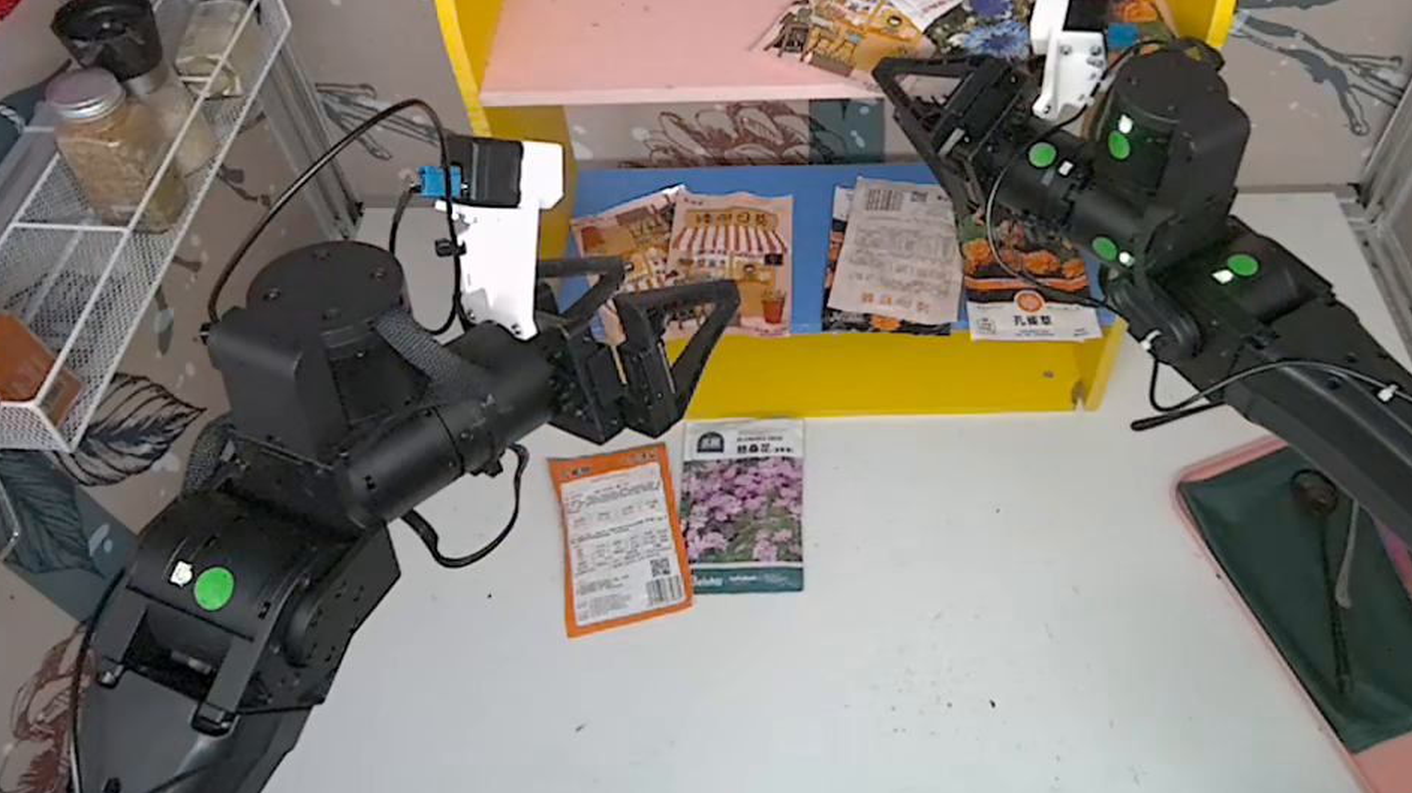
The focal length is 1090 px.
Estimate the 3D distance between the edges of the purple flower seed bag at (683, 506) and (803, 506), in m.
0.108
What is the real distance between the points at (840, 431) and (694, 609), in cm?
22.1
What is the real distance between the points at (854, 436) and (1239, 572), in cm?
35.9
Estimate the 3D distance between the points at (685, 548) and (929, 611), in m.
0.218
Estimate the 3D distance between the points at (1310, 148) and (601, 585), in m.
0.912
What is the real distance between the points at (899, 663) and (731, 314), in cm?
47.5
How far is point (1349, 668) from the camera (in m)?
0.885
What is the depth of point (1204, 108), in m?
0.544
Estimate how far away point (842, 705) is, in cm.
87.4
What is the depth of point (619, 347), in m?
0.506
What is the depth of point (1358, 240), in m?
1.215
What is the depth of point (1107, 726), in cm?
86.3
